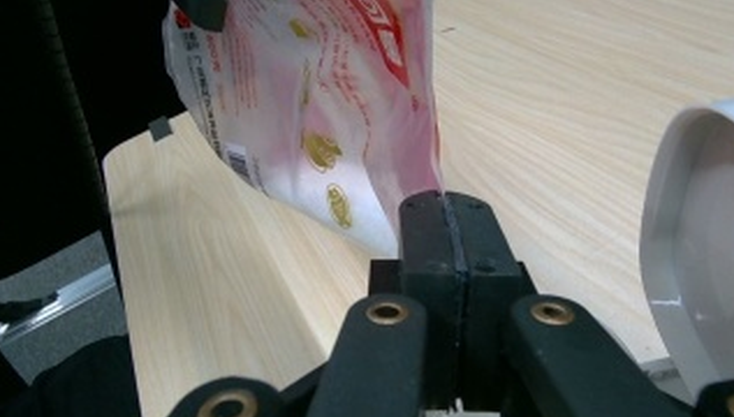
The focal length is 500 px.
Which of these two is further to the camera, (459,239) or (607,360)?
(459,239)

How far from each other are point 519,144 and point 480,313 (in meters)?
0.310

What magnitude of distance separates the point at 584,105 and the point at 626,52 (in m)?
0.082

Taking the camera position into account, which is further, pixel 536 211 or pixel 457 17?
pixel 457 17

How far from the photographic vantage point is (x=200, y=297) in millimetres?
351

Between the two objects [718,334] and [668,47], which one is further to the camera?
[668,47]

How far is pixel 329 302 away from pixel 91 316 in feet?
3.886

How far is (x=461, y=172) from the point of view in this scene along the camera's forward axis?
365 mm

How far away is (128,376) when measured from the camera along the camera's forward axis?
42.1cm

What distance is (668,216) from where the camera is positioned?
0.128m

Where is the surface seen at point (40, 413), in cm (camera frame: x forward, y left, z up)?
(40.4, 25.3, -15.9)

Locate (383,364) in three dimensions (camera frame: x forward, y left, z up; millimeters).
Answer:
(62, -2, -19)

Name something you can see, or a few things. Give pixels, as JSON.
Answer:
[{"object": "red-and-white plastic bag", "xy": [304, 75]}]

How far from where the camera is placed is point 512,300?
7.9 cm

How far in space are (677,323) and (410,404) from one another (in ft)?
0.353

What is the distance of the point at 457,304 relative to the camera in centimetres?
8.2

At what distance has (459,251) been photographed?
88 millimetres

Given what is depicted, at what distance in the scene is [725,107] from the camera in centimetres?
9.2
